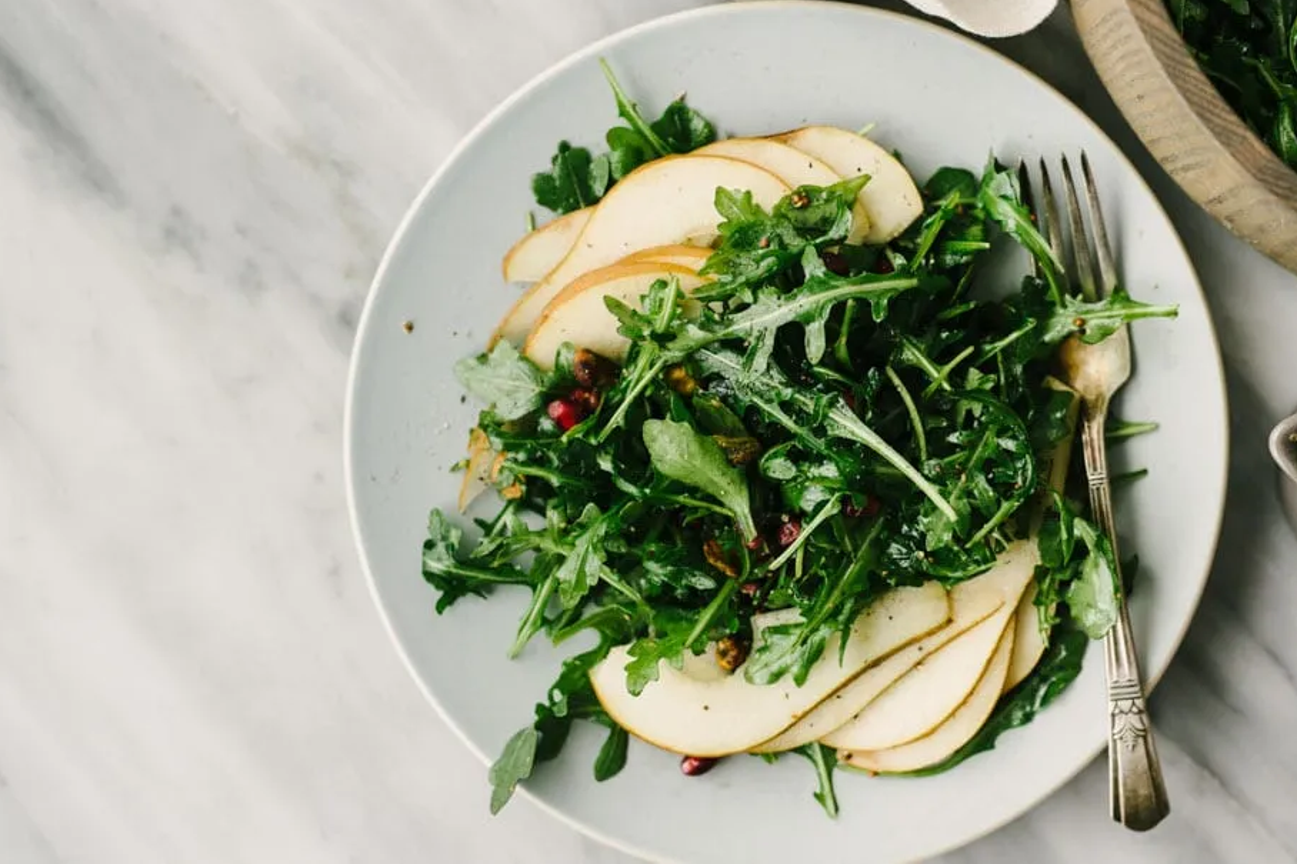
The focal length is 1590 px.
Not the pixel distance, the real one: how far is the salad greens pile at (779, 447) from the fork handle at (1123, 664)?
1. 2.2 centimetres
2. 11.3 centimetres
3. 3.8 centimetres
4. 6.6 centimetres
2.
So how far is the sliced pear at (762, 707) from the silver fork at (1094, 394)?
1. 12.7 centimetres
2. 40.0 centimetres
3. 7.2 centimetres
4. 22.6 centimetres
1.
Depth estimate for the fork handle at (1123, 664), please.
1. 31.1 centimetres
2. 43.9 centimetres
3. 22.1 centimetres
2.
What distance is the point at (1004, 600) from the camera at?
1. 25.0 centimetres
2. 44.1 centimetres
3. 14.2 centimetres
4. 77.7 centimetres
2.
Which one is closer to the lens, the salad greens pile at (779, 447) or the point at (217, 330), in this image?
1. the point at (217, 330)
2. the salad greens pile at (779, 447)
2.
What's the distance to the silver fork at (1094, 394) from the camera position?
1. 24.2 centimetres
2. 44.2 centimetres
2.
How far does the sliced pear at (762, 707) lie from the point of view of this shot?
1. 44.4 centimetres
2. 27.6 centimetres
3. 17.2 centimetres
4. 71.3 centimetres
1.
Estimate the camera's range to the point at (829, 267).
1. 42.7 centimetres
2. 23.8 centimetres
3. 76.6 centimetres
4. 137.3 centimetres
1.
